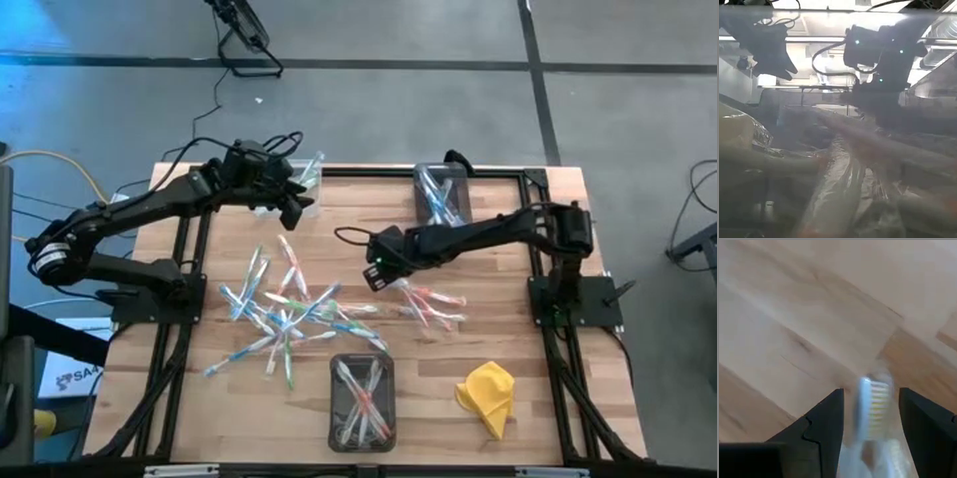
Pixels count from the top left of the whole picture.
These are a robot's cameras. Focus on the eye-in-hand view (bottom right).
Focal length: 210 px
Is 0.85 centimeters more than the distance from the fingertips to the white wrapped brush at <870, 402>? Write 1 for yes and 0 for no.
0

